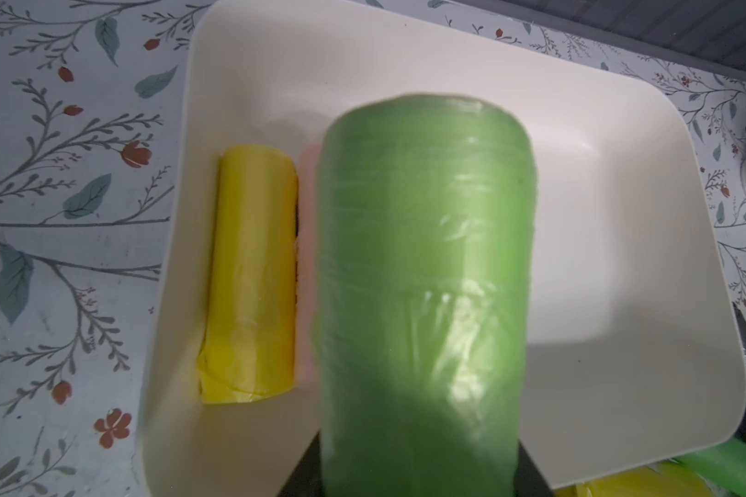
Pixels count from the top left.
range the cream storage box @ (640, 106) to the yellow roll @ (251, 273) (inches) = 12.9
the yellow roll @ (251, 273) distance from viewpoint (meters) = 0.162
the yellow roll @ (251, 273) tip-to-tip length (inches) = 5.0
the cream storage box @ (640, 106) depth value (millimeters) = 268
